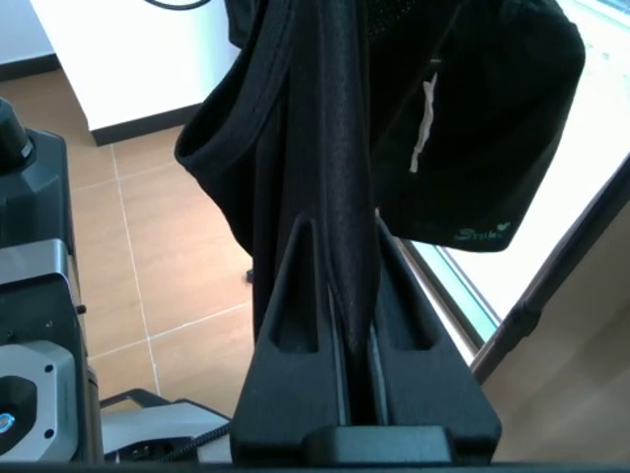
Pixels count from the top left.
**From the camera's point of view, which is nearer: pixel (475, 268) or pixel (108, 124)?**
Pixel (475, 268) is in front.

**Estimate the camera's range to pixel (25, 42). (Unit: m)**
2.12 metres.

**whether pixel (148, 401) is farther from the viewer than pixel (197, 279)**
No

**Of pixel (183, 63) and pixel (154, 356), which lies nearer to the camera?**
Pixel (154, 356) is in front.

